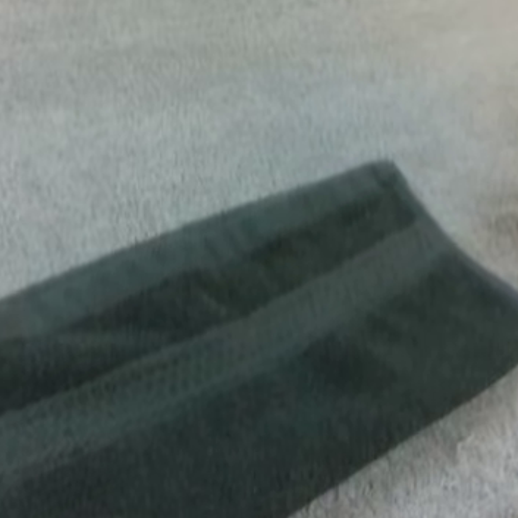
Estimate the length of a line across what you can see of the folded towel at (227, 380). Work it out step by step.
True size ≈ 13.6 cm
Edges: (144, 242), (303, 507)
Size in the image = sqrt((303 - 144)^2 + (507 - 242)^2) = 309 px
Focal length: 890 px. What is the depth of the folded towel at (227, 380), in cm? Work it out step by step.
Distance = focal length * true size / size in the image = 890 * 13.6 / 309 = 39.2 cm
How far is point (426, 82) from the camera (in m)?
0.54
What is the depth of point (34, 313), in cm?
36.1
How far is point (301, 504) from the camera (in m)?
0.37
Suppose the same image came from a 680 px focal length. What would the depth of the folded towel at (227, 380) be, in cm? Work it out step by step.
Distance = focal length * true size / size in the image = 680 * 13.6 / 309 = 29.9 cm
